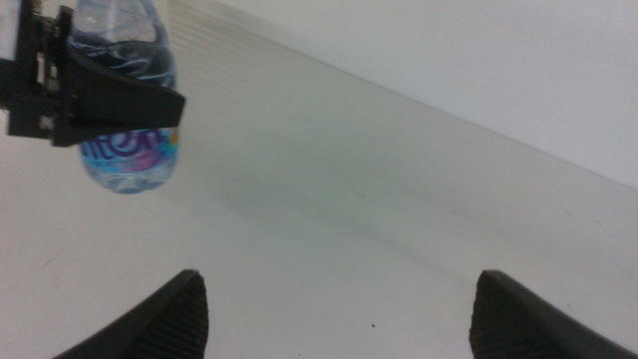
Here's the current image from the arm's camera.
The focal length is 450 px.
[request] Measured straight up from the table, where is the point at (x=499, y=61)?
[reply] Its height is 97 mm.
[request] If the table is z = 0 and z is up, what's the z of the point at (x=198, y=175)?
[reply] Its height is 0 mm.
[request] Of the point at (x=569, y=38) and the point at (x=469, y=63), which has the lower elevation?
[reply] The point at (x=469, y=63) is lower.
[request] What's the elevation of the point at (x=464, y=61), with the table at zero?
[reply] Its height is 82 mm.
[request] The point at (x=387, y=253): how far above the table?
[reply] It's 0 mm up.
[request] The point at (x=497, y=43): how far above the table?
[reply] It's 117 mm up.
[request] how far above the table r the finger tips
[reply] The tips are 266 mm up.
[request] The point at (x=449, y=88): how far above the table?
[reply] Its height is 37 mm.
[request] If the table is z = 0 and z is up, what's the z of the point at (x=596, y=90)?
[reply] It's 100 mm up.
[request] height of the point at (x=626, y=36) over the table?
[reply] Its height is 167 mm.
